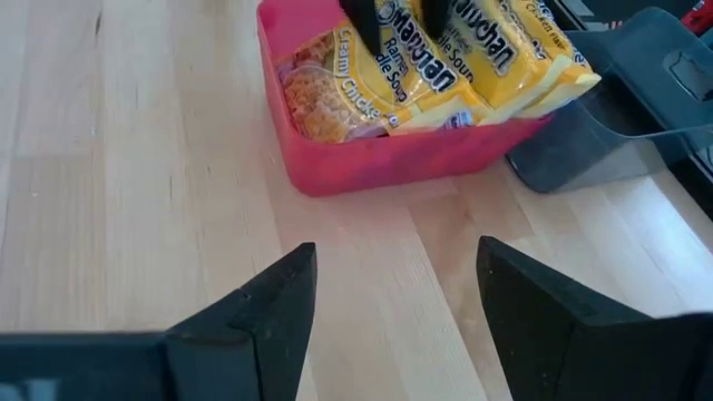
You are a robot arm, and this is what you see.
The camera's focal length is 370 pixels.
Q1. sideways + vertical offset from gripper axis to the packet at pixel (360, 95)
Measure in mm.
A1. 7 millimetres left, then 38 millimetres up

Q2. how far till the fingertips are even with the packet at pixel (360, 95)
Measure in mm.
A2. 138 millimetres

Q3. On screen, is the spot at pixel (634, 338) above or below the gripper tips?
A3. below

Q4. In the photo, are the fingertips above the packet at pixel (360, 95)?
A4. no

